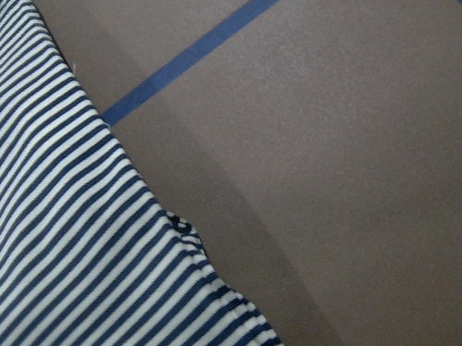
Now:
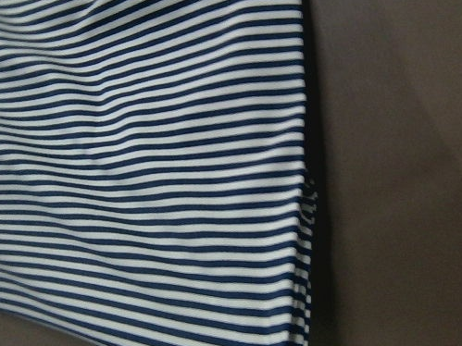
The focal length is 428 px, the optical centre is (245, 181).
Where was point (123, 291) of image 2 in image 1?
out of view
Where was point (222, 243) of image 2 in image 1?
out of view
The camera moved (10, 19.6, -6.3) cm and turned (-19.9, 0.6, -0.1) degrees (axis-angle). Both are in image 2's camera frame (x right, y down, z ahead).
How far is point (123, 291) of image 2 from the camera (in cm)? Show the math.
Match in image 1: out of view, so can't triangulate
Depth by eye ~ 24.8 cm
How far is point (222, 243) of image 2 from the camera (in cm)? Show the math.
Match in image 1: out of view, so can't triangulate
Depth by eye ~ 22.5 cm
